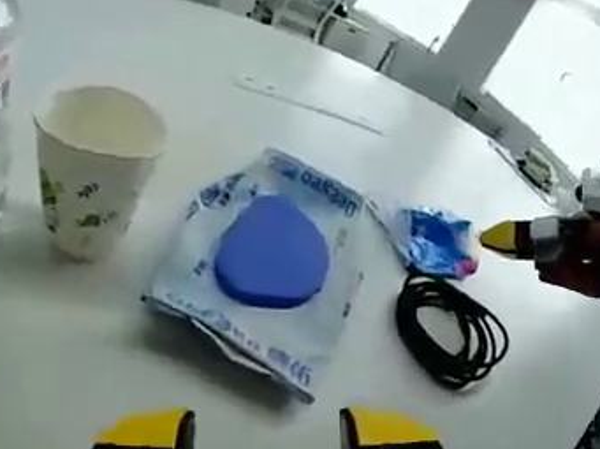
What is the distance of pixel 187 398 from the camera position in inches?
6.38

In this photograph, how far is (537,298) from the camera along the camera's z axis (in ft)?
1.59

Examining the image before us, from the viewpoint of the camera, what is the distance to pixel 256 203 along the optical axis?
11.21 inches

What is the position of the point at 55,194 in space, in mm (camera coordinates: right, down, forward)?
(-119, -17, 154)

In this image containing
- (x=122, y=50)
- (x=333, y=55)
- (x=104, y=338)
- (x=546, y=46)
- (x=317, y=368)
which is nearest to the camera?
(x=104, y=338)

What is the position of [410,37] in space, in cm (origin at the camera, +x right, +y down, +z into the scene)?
(119.6, -196.9, 346.0)

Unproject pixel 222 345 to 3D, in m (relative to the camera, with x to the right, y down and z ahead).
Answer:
(-0.037, 0.059, 0.171)

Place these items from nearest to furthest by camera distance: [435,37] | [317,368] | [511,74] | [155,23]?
[317,368], [155,23], [511,74], [435,37]

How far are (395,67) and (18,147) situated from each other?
5.444ft

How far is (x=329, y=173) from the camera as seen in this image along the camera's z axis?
0.42 m

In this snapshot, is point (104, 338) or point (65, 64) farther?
point (65, 64)

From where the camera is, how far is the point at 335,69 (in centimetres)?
88.1

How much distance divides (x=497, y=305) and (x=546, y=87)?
272.3 cm

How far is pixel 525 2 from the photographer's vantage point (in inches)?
89.17

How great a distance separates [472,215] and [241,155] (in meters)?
0.42

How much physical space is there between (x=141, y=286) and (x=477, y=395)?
0.27 metres

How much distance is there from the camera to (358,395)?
0.697 ft

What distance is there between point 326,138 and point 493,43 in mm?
3022

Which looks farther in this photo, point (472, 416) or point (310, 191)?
point (310, 191)

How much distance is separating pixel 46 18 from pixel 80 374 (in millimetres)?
569

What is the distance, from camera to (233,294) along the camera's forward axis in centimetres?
21.5

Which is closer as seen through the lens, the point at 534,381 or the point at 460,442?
the point at 460,442

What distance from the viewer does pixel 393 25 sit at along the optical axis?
3638 millimetres
